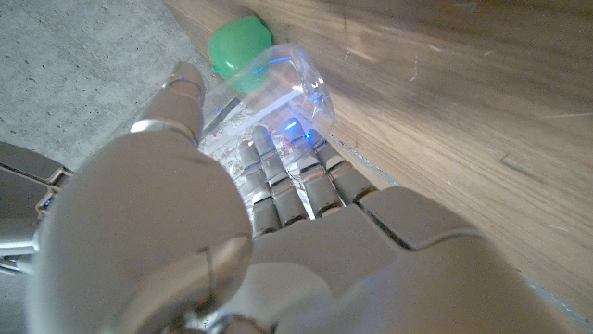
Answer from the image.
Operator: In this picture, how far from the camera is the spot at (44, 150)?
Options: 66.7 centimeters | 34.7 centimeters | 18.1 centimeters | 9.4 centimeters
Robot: 66.7 centimeters
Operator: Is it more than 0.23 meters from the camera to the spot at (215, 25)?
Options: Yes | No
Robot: Yes
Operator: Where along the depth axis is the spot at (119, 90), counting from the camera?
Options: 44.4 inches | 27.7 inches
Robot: 27.7 inches
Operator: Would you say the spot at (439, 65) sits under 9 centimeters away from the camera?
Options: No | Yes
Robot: No
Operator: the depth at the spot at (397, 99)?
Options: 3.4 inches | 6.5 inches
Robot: 6.5 inches
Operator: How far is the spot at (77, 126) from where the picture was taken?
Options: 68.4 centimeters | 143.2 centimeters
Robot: 68.4 centimeters
